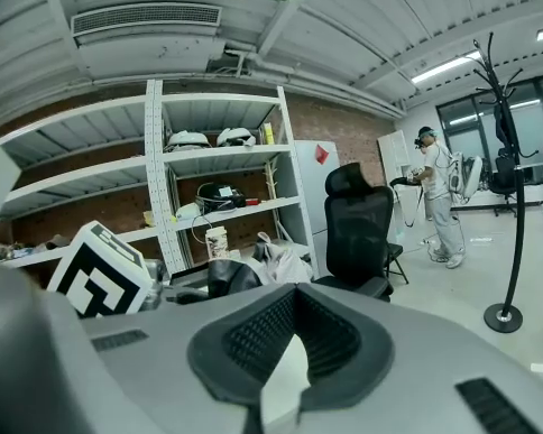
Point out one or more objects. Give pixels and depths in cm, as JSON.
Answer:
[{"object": "brick wall", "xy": [352, 145], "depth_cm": 248.0}]

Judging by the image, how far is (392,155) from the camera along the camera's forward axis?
2574 millimetres

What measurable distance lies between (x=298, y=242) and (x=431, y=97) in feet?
13.926

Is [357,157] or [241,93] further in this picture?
[357,157]

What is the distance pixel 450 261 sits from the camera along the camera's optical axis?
1144mm

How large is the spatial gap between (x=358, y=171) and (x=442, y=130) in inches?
148.29

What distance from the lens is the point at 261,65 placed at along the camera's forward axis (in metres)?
1.413

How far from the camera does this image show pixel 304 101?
6.878 ft

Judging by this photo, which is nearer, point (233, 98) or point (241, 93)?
point (233, 98)

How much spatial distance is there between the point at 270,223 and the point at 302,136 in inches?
48.34

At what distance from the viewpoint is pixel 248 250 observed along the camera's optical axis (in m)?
1.568

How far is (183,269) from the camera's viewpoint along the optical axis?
0.985m

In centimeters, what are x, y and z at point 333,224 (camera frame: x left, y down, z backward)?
(-39.8, 5.4, -104.1)

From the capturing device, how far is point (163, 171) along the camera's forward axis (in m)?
0.937

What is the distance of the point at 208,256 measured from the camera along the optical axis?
1672 mm

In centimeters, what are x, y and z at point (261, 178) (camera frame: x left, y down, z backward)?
(11.0, -41.5, -183.2)

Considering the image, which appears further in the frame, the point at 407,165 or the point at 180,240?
the point at 407,165

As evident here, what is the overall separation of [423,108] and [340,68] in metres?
2.413
